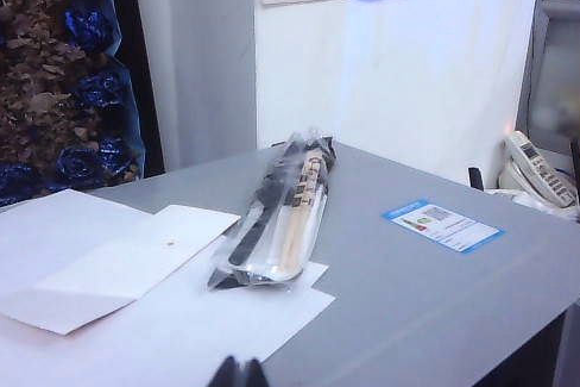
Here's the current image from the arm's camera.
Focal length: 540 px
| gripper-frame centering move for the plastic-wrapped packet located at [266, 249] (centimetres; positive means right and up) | (-0.7, -11.2) |
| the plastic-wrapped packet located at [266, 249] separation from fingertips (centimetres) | 20.2 |
